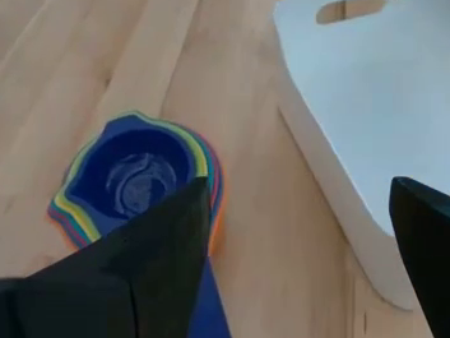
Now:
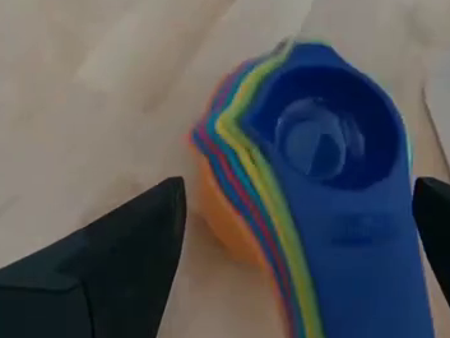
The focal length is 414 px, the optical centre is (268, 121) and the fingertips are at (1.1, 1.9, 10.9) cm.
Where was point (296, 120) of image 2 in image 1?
[129, 176]
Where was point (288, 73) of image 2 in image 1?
[103, 145]
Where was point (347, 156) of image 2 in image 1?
[167, 189]
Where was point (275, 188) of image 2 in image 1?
[98, 233]
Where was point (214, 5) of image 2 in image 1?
[91, 97]
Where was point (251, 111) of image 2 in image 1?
[73, 184]
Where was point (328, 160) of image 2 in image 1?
[156, 196]
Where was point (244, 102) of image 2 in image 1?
[72, 178]
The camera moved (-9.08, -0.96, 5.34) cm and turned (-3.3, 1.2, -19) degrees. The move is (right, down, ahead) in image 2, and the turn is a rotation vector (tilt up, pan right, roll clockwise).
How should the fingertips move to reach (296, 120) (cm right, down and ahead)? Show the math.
In image 1: (129, 176)
Lens distortion: small
Corrected for the turn = (129, 176) rotated by (3.3, -1.2, 19) degrees = (113, 103)
Shift in x = 113 - 296 = -183 px
Pixels from centre = 113 - 268 = -155 px
Depth = (focal length * move right - pixels from centre * move ahead) / shift = (414 * (-9.08) - (-155) * 5.34) / (-183) = (-3759.12 - (-827.7)) / (-183) = -2931.42 / (-183) = 16.0 cm
Right of the camera = (x - centre x) * depth / focal length = (296 - 268) * 16.0 / 414 = 1.1 cm
Down from the camera = (y - centre y) * depth / focal length = (120 - 121) * 16.0 / 414 = 0.0 cm
From the fingertips = (right, down, depth) - fingertips = (1.1, 0.0, 16.0) - (1.1, 1.9, 10.9) = (0.0, -1.9, 5.1) cm
Between the fingers? no
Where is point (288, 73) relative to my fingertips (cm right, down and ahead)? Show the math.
In image 1: (103, 145)
Lens distortion: small
Corrected for the turn = (103, 145) rotated by (3.3, -1.2, 19) degrees = (98, 65)
Shift in x = 98 - 288 = -190 px
Pixels from centre = 98 - 268 = -170 px
Depth = (focal length * move right - pixels from centre * move ahead) / shift = (414 * (-9.08) - (-170) * 5.34) / (-190) = (-3759.12 - (-907.8)) / (-190) = -2851.32 / (-190) = 15.0 cm
Right of the camera = (x - centre x) * depth / focal length = (288 - 268) * 15.0 / 414 = 0.7 cm
Down from the camera = (y - centre y) * depth / focal length = (73 - 121) * 15.0 / 414 = -1.7 cm
From the fingertips = (right, down, depth) - fingertips = (0.7, -1.7, 15.0) - (1.1, 1.9, 10.9) = (-0.4, -3.6, 4.1) cm
Between the fingers? no
